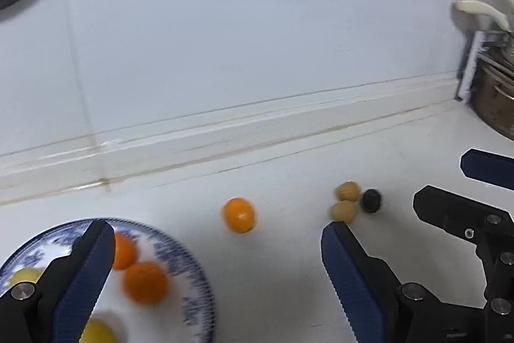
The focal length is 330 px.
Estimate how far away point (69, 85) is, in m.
0.331
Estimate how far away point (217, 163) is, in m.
0.428
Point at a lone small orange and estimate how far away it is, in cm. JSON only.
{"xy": [238, 214], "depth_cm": 32.3}
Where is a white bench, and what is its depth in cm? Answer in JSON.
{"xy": [276, 338], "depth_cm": 23.5}
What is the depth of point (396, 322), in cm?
6.3
